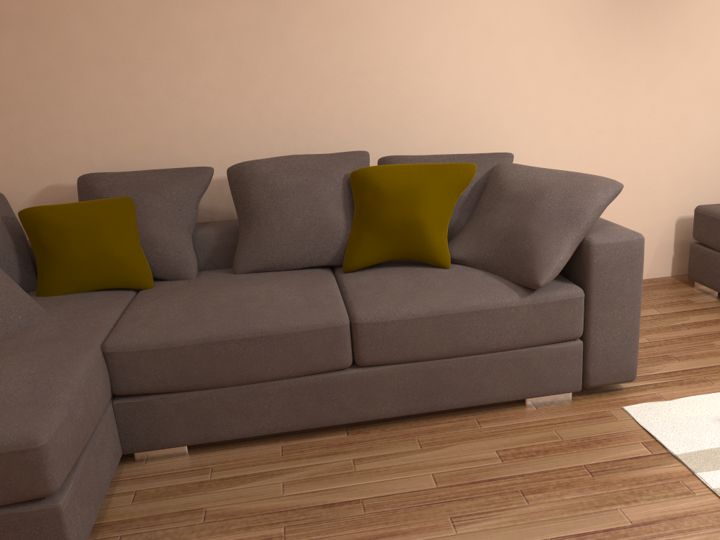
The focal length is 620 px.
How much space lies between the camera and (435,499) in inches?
88.8

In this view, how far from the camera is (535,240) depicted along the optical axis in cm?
270

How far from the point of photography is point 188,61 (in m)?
3.55

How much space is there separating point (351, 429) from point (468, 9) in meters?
2.52

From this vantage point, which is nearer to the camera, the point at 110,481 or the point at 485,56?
the point at 110,481

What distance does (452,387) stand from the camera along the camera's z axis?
8.91 feet

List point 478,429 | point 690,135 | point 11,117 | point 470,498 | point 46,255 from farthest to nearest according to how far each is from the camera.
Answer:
point 690,135
point 11,117
point 46,255
point 478,429
point 470,498

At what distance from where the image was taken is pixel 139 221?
3210mm

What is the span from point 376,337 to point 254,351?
19.8 inches

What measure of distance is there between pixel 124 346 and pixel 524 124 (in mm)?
2728

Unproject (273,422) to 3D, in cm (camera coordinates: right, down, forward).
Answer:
(-37, 65, 264)

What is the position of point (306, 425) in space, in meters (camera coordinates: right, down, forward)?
(-0.23, 0.66, 2.67)

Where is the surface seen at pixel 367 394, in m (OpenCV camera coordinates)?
(0.03, 0.53, 2.67)

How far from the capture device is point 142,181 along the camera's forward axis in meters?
3.33

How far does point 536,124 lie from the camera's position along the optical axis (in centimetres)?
393

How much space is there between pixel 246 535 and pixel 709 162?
148 inches

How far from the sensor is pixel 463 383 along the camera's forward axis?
272cm

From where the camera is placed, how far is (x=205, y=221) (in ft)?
12.5

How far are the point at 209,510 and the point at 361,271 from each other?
1322 millimetres

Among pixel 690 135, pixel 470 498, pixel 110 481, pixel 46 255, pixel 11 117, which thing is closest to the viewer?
pixel 470 498

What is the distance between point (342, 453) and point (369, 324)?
0.55 m

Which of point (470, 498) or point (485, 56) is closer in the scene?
point (470, 498)

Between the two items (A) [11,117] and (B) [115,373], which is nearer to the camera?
(B) [115,373]
